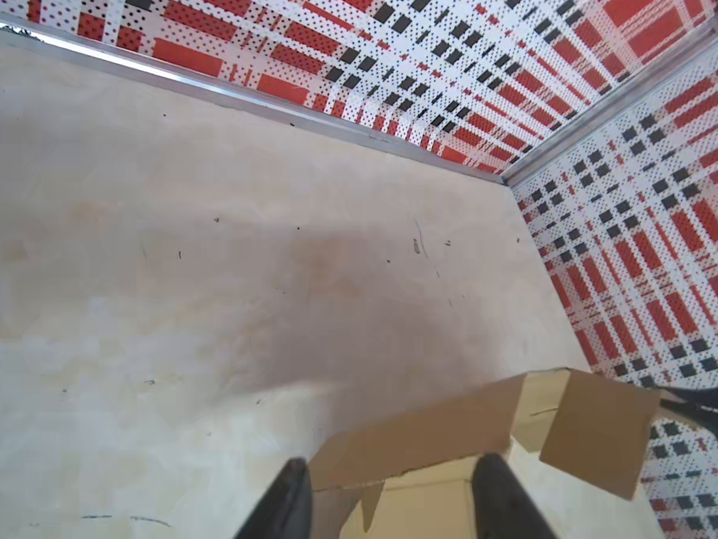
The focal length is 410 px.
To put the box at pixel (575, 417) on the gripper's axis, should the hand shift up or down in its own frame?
down
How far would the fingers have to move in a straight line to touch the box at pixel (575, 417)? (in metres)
about 0.156 m
